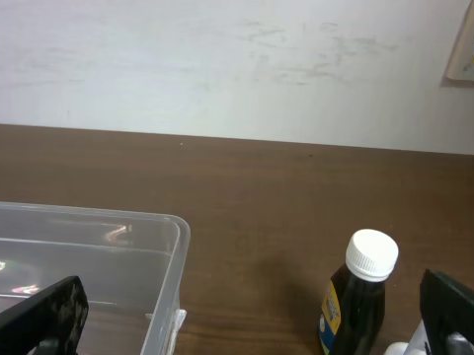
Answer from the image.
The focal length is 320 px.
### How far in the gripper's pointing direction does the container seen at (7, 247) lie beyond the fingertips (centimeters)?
13.5 centimetres

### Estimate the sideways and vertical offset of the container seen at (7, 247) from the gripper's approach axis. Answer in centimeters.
left: 18.8 centimetres, down: 8.7 centimetres

